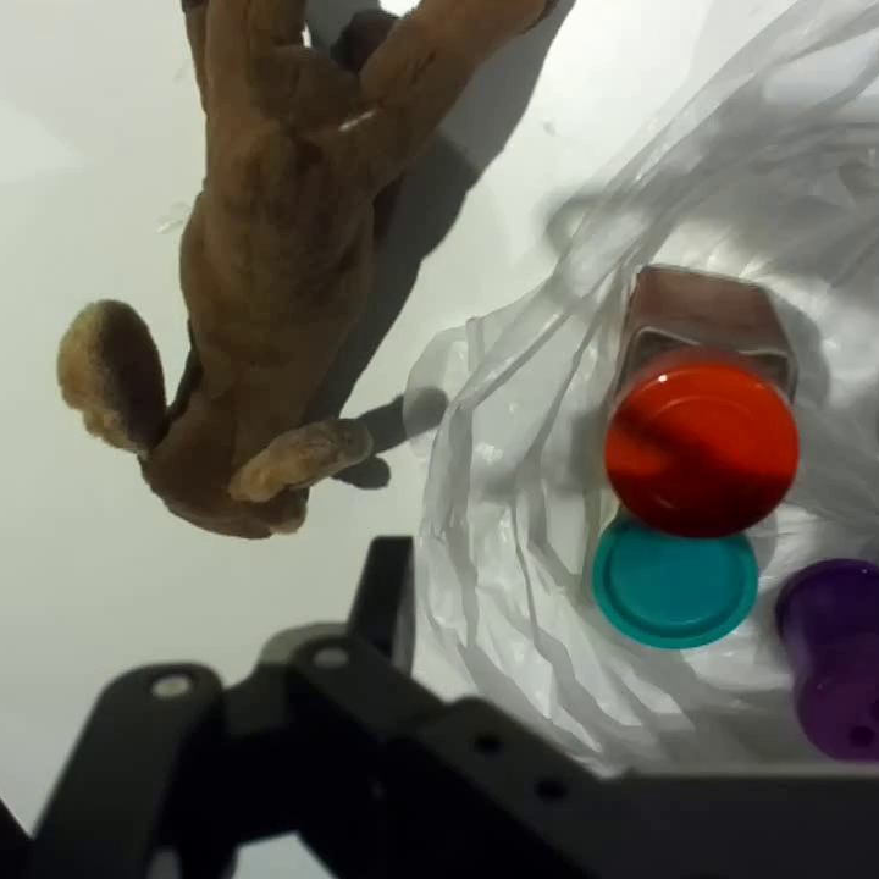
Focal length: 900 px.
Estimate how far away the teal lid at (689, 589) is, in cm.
27.4
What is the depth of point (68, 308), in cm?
34.7
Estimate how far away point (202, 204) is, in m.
0.249
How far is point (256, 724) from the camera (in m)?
0.110
